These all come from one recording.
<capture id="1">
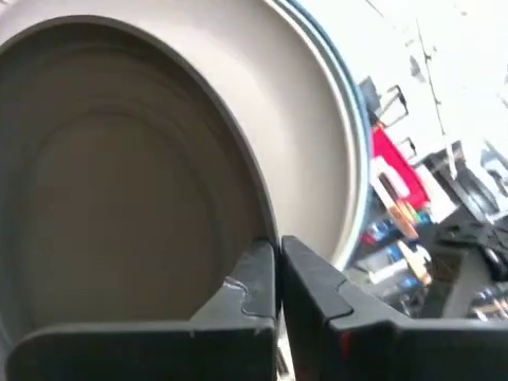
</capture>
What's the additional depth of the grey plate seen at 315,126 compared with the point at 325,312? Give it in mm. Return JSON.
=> {"answer_mm": 133}
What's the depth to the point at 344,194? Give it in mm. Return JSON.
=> {"answer_mm": 195}
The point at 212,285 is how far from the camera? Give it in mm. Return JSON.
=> {"answer_mm": 146}
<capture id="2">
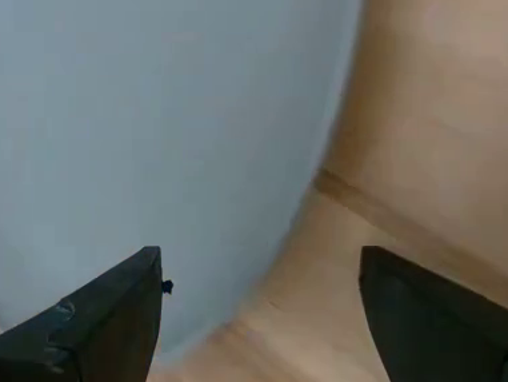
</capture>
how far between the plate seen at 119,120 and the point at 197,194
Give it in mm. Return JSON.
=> {"answer_mm": 42}
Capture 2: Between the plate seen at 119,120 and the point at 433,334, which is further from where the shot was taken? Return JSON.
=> {"answer": "plate seen at 119,120"}
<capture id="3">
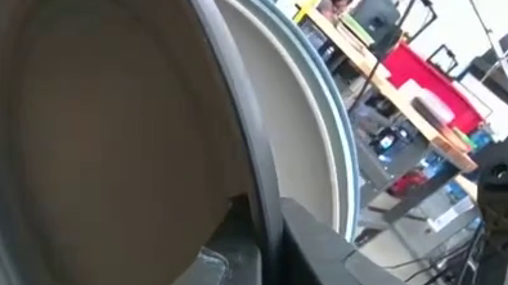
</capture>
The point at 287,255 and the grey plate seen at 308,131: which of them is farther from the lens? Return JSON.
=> {"answer": "grey plate seen at 308,131"}
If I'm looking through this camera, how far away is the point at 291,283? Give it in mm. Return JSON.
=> {"answer_mm": 83}
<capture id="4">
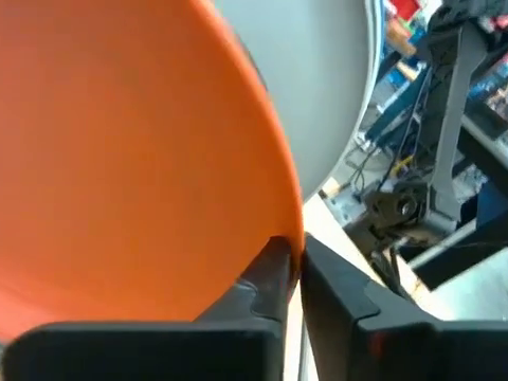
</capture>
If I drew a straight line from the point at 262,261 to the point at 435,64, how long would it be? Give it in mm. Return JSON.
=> {"answer_mm": 480}
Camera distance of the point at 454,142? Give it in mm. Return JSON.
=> {"answer_mm": 437}
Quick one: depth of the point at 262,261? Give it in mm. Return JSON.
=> {"answer_mm": 84}
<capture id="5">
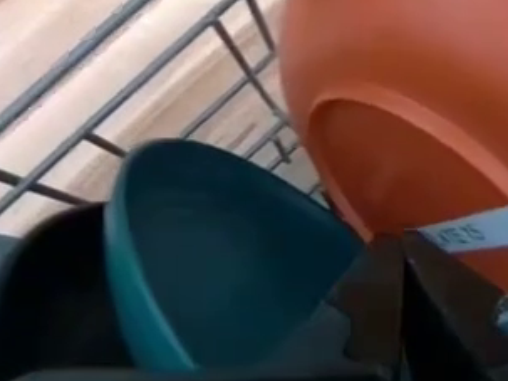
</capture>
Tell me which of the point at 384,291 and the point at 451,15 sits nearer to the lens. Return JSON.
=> {"answer": "point at 384,291"}
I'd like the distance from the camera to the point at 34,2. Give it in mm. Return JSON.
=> {"answer_mm": 366}
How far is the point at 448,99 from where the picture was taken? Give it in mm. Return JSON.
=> {"answer_mm": 108}
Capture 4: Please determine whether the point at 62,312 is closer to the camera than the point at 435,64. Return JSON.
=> {"answer": true}
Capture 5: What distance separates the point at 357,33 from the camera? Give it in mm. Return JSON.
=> {"answer_mm": 123}
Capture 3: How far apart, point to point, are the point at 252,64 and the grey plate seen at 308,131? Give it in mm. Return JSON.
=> {"answer_mm": 43}
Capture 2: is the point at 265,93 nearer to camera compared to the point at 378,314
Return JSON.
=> {"answer": false}
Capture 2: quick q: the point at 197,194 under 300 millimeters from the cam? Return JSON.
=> {"answer": true}
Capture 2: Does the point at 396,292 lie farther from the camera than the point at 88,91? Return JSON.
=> {"answer": false}
